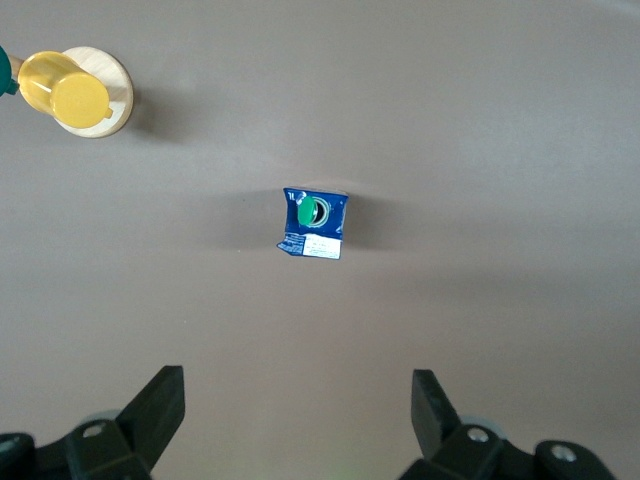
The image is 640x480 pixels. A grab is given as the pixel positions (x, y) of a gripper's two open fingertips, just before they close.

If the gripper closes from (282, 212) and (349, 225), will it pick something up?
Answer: Yes

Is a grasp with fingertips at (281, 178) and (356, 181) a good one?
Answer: No

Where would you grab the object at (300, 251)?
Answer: [[278, 217], [352, 226]]

